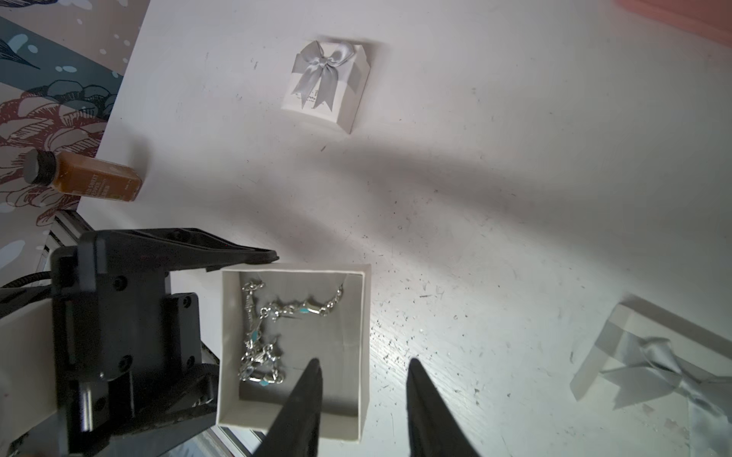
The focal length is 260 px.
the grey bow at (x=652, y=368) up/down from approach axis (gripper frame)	7.0 centimeters down
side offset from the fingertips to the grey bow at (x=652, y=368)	19.3 centimeters to the right
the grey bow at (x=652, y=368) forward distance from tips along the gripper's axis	5.3 centimeters
